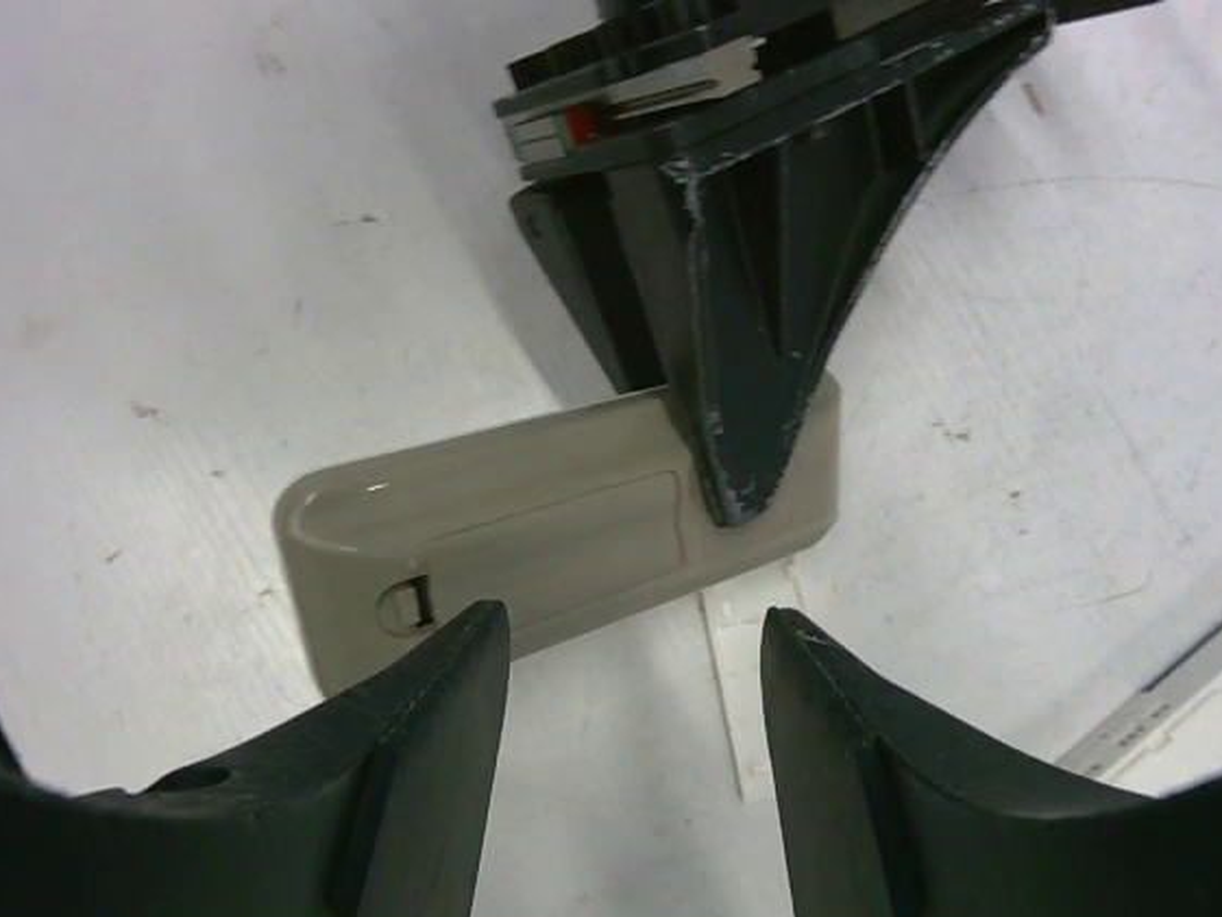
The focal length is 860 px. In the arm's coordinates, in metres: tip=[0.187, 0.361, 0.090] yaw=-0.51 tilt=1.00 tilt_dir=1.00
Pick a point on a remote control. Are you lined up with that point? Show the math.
Remote control: at (545, 523)
Where the gripper would land, going straight down: (617, 629)
Offset right in the image ~ -0.016 m
Offset up in the image ~ 0.020 m
Image right, in the arm's axes = (cos(yaw), sin(yaw)) = (cos(-0.51), sin(-0.51)) = (0.873, -0.488)
Image up, in the arm's axes = (-sin(yaw), cos(yaw)) = (0.488, 0.873)
Move = offset right * image right + offset up * image up = -0.016 * (0.873, -0.488) + 0.020 * (0.488, 0.873) = (-0.004, 0.025) m
Goal = tip + move = (0.187, 0.361) + (-0.004, 0.025) = (0.183, 0.386) m
Distance to move = sqrt((-0.004)**2 + 0.025**2) = 0.025 m
Lined up (within 0.02 m)? 0.025 >= 0.02, so no
